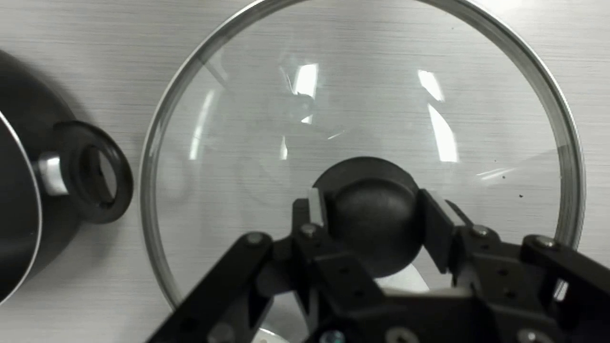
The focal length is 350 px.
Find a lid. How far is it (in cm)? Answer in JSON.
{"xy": [327, 81], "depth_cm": 35.5}
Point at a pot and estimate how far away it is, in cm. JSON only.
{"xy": [55, 193], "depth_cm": 27.5}
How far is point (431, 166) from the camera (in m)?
0.383
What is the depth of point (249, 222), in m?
0.390
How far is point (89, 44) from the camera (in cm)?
33.6
